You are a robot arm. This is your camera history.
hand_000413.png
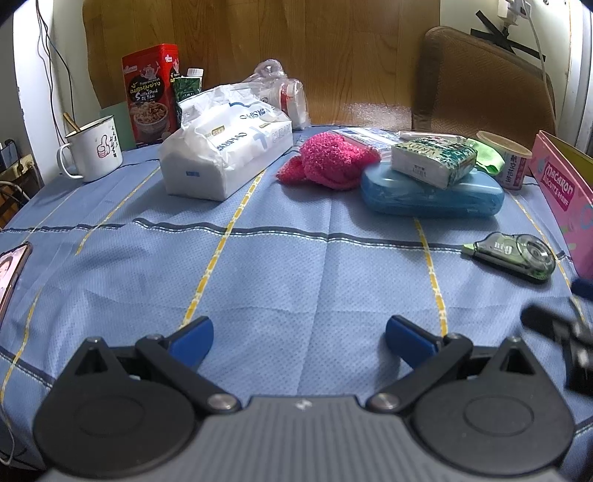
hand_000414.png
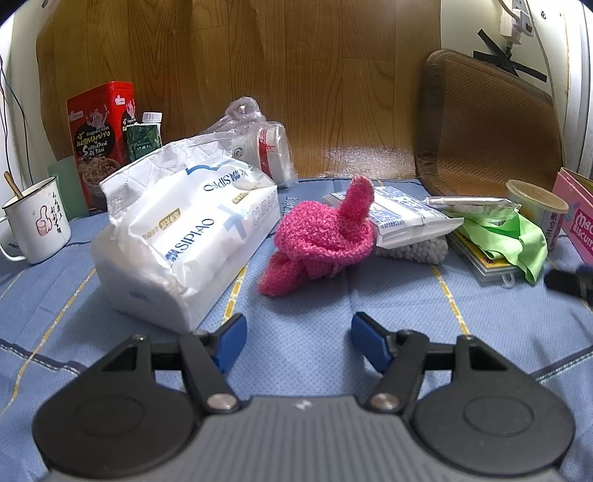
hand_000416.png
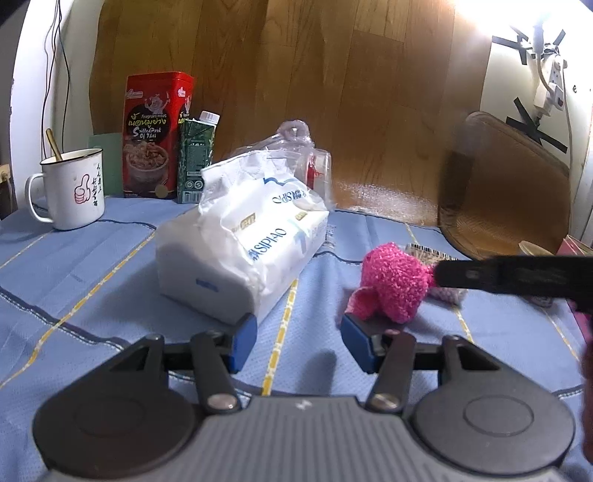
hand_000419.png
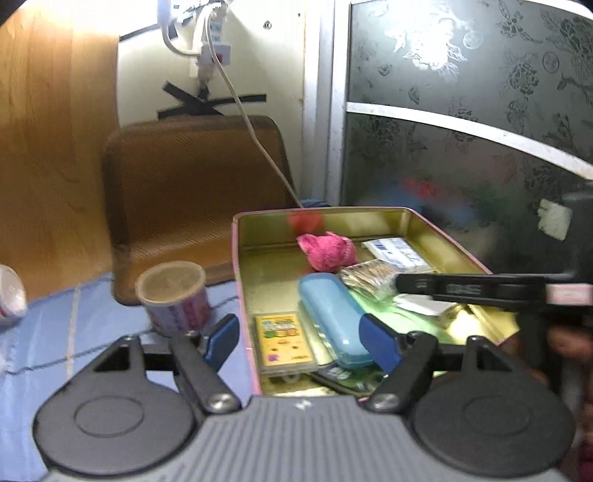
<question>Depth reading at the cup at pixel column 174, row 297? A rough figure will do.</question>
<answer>26 cm</answer>
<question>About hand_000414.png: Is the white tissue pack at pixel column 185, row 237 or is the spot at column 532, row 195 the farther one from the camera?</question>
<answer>The spot at column 532, row 195</answer>
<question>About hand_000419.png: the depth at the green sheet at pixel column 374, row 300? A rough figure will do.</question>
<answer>31 cm</answer>
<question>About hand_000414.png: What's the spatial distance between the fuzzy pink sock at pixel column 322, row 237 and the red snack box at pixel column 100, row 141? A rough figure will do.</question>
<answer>33 cm</answer>
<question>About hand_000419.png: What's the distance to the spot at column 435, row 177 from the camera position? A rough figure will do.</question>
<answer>45 cm</answer>
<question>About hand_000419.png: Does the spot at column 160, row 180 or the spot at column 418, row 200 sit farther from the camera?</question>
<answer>The spot at column 418, row 200</answer>
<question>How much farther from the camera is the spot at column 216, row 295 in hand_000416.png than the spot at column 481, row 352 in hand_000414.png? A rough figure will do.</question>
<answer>9 cm</answer>
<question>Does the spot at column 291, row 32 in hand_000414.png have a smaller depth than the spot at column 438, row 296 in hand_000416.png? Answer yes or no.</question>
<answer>No</answer>
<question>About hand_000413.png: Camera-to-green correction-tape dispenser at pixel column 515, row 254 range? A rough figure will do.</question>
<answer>17 cm</answer>
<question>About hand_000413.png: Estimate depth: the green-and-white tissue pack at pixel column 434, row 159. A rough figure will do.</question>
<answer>18 cm</answer>
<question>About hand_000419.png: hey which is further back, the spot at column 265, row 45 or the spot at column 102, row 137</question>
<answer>The spot at column 265, row 45</answer>
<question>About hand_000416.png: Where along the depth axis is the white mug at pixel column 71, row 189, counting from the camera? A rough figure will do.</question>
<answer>22 cm</answer>
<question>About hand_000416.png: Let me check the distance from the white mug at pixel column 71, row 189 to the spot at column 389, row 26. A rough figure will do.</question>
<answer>52 cm</answer>
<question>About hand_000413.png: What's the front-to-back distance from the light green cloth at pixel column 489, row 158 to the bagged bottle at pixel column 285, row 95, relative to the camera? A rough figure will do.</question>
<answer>15 cm</answer>
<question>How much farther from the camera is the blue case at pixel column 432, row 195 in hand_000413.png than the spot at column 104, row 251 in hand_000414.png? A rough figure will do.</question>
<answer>7 cm</answer>
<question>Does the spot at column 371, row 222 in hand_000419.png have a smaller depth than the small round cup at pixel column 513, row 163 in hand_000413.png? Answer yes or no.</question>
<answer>No</answer>
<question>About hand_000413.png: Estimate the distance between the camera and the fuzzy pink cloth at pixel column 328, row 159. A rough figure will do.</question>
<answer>23 cm</answer>
